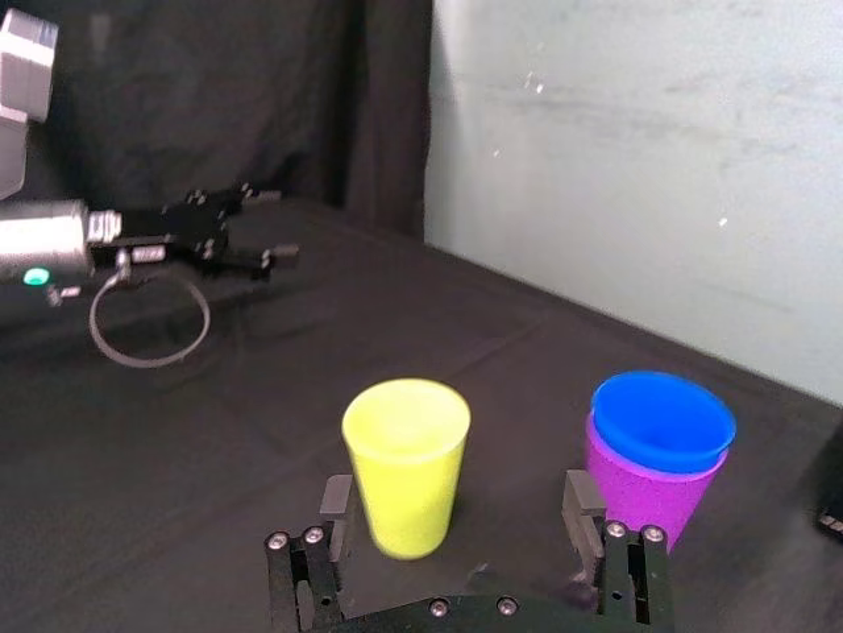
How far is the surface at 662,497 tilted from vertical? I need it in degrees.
about 7°
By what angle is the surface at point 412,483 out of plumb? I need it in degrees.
about 8°
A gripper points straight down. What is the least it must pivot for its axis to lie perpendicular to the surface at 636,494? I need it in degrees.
about 83°
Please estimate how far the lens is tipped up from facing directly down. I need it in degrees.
about 61°
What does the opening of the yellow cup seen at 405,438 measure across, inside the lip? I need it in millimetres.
about 58mm
